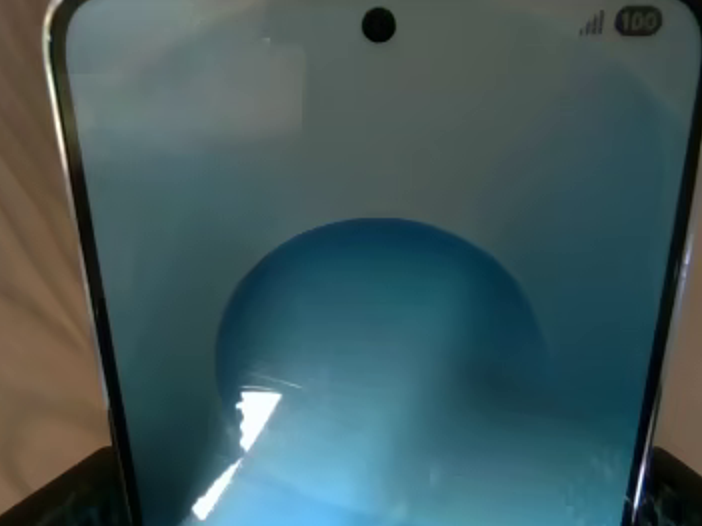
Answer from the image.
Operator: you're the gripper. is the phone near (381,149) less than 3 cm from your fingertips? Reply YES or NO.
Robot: NO
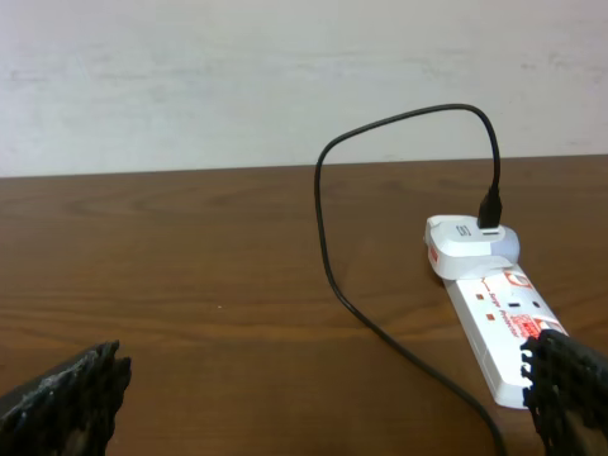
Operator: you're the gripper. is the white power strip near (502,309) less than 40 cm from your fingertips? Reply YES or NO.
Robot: YES
